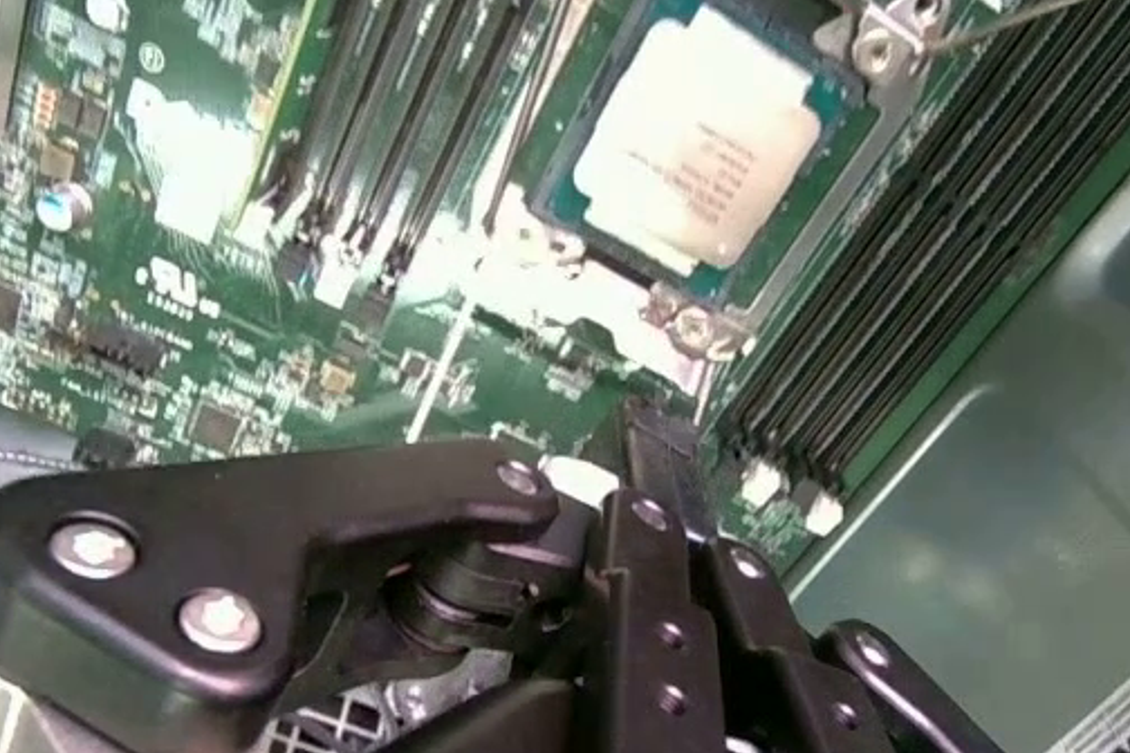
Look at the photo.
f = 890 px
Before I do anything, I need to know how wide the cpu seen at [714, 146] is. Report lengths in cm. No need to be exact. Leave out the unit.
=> 4
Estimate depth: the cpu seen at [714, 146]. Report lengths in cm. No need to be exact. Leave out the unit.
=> 19
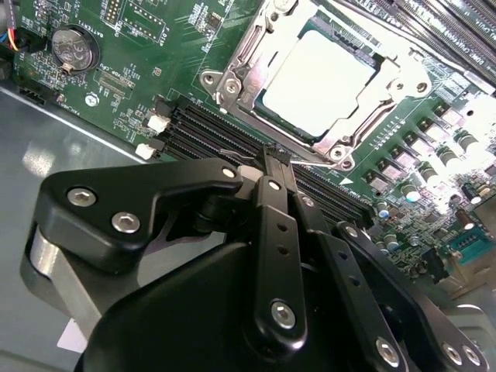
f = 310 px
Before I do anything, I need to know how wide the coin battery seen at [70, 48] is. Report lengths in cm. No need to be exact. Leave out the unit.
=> 2
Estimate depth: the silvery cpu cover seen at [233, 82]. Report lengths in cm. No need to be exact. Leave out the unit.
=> 16
